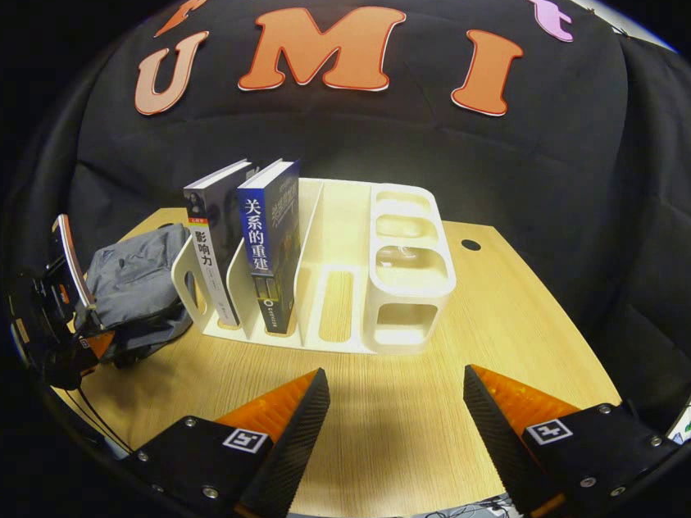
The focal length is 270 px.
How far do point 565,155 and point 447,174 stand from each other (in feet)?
1.255

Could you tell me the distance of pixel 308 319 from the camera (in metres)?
0.385

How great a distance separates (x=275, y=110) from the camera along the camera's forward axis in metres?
0.505

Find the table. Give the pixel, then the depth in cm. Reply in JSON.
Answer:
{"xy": [515, 332], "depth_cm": 34.9}

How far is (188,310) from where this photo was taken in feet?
1.024

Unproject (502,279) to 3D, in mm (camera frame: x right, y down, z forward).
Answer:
(324, 49, 473)

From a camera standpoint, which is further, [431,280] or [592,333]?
[592,333]

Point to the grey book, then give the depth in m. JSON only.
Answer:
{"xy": [213, 246], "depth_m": 0.280}

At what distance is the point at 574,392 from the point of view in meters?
0.228

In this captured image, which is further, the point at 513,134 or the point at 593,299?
the point at 593,299

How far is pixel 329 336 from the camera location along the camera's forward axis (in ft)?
1.177

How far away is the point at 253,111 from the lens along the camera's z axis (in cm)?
50.3

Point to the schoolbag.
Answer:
(134, 287)

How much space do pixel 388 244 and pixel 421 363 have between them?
18.4 cm

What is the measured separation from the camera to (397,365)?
0.313m

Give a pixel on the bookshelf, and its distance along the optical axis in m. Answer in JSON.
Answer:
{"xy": [400, 291], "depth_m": 0.261}

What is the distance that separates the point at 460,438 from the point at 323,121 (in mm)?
693

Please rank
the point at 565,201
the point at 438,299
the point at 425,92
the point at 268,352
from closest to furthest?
the point at 438,299
the point at 268,352
the point at 425,92
the point at 565,201

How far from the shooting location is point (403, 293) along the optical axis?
260mm

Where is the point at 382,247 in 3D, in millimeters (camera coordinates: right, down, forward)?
(43, -15, 306)

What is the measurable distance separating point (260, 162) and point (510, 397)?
692 mm
